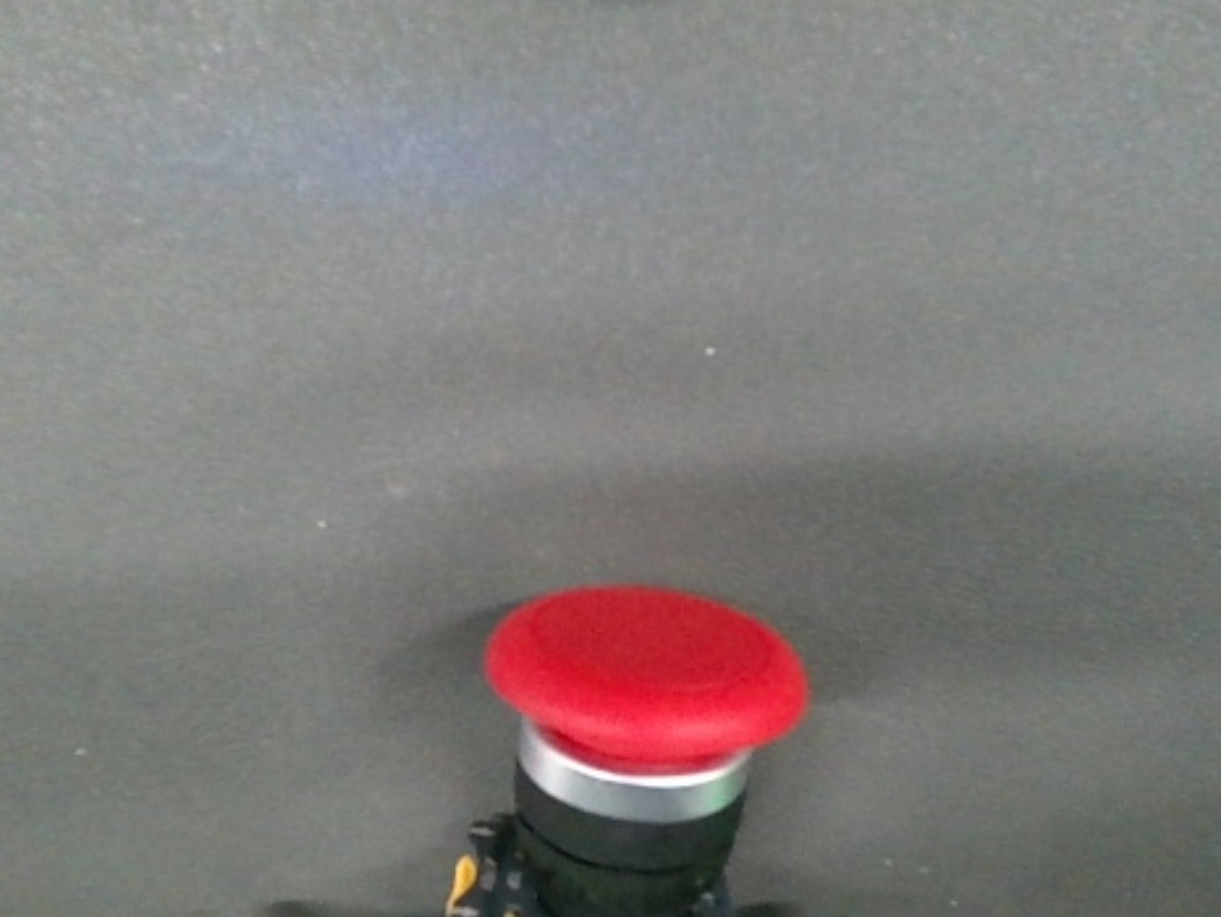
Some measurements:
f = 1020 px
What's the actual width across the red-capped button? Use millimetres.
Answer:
38 millimetres
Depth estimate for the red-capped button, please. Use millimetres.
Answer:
118 millimetres
